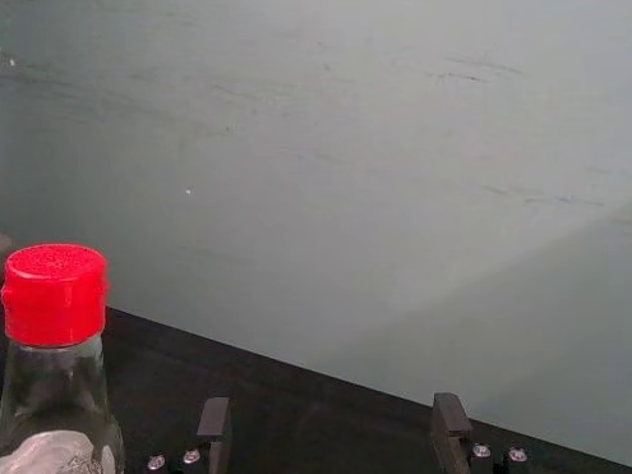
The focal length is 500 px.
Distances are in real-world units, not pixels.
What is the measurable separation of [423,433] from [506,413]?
414mm

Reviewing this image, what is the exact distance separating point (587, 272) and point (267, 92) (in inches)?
18.75

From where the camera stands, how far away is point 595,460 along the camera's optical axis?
1.246ft

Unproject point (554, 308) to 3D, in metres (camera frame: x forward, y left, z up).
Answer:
(0.669, -0.312, -0.093)

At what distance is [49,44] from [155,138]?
220 mm

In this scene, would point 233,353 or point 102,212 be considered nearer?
point 233,353

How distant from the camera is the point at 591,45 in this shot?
22.64 inches

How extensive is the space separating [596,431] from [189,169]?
679 millimetres

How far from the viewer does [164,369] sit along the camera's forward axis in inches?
15.53

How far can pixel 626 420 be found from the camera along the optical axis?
689 mm

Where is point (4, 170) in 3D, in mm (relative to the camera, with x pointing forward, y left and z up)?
(815, 522, 111)

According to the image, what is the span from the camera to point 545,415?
28.09 inches

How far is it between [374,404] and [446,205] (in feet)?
1.116

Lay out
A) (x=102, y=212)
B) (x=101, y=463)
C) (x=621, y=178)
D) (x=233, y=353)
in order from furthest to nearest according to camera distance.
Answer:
(x=102, y=212)
(x=621, y=178)
(x=233, y=353)
(x=101, y=463)

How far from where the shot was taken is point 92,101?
742 millimetres

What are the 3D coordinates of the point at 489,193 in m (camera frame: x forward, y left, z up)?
(0.648, -0.221, 0.056)

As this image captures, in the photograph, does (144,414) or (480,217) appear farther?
(480,217)

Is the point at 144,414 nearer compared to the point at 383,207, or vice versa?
the point at 144,414

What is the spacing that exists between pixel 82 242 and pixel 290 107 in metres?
0.420

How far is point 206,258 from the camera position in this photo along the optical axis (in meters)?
0.769

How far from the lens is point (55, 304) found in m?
0.142

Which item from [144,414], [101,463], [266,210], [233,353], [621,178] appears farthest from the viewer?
[266,210]

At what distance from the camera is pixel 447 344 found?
71.7cm
